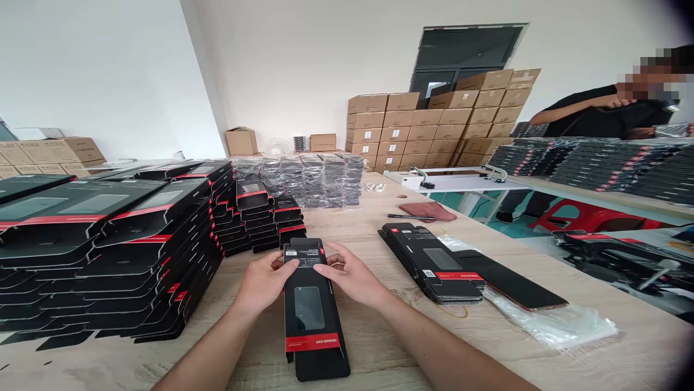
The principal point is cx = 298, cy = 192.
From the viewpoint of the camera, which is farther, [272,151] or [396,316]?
[272,151]

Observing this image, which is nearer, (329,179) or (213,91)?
(329,179)

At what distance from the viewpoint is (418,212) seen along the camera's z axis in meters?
0.65

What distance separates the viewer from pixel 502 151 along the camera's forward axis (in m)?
1.12

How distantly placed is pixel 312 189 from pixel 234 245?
1.217ft

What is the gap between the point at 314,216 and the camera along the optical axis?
26.10 inches

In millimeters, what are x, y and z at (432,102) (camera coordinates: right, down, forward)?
(1809, -1621, 2344)

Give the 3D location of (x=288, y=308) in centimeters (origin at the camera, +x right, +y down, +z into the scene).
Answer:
(-1.6, 24.4, 27.5)

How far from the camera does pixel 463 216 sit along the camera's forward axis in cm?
63.3

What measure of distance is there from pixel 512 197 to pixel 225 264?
268.9 centimetres

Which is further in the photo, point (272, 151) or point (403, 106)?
point (403, 106)

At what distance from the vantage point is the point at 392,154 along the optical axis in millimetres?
2351

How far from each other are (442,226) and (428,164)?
2.52m

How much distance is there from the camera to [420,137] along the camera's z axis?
2247 millimetres

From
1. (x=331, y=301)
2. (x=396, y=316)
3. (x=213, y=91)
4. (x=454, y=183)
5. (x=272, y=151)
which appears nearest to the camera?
(x=396, y=316)

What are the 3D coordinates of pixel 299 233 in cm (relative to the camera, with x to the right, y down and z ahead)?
(0.2, 15.3, 49.2)

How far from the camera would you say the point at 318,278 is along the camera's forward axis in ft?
1.03

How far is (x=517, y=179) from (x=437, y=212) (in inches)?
37.40

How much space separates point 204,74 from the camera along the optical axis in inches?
66.54

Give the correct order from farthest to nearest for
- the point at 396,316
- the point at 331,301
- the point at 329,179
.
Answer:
the point at 329,179 > the point at 331,301 > the point at 396,316

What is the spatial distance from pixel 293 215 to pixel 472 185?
1274 mm

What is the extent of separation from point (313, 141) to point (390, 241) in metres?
2.16

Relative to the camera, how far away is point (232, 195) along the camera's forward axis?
1.686 feet
